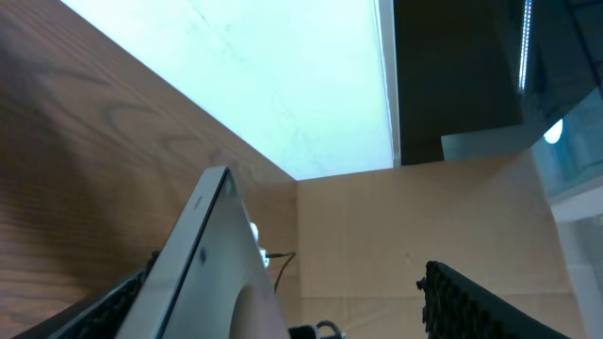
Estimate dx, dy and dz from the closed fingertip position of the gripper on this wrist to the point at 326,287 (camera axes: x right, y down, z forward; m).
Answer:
(0.076, 0.355, 0.916)

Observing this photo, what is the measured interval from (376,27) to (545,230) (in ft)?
2.62

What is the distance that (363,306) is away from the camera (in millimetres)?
956

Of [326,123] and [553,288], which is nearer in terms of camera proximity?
[326,123]

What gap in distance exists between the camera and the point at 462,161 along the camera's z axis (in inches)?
38.84

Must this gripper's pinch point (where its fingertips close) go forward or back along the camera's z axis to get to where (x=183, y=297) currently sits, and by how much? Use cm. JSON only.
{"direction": "back", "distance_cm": 2.7}

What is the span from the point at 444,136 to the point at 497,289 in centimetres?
48.0

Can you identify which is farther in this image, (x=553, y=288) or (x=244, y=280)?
(x=553, y=288)

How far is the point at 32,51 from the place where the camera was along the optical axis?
320 millimetres

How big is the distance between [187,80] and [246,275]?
49.8 centimetres

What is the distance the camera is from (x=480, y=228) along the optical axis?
35.79 inches

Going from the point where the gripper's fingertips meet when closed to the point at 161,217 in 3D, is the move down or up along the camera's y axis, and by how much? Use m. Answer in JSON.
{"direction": "down", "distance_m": 0.039}

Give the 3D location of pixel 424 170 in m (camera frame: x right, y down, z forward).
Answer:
(0.402, 0.002, 1.018)

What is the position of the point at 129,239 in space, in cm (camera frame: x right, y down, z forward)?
(-23.4, 9.3, 40.9)

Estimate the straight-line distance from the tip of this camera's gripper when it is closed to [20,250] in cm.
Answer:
33.2

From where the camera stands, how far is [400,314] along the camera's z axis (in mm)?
913

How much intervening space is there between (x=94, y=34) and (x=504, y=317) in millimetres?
503

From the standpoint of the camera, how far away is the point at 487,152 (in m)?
0.97

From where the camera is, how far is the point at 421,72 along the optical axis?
0.66m

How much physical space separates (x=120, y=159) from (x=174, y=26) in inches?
7.62

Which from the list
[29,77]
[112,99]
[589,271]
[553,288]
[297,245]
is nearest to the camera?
[29,77]

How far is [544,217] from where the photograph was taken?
864mm

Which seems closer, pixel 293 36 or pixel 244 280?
pixel 244 280

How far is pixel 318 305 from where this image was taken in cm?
100.1

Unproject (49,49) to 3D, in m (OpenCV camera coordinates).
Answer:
(-0.282, -0.134, 0.336)

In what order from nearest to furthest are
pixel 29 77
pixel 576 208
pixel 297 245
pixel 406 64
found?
pixel 29 77 < pixel 406 64 < pixel 297 245 < pixel 576 208

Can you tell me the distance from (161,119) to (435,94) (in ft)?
2.01
